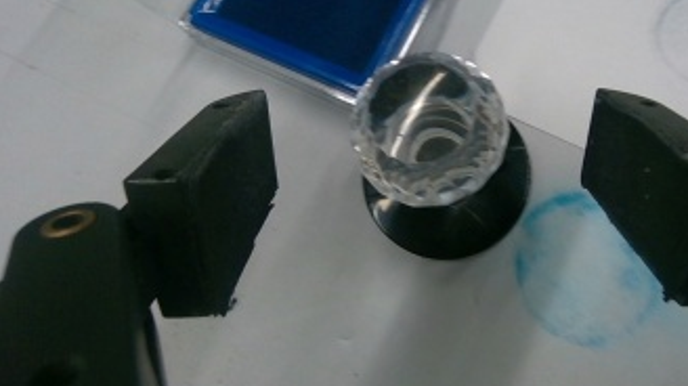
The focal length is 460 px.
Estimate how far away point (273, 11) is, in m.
0.173
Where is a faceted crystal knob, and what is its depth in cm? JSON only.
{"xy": [401, 112], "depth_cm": 9.9}
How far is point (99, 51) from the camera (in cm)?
19.6
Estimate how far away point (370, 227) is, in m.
0.161
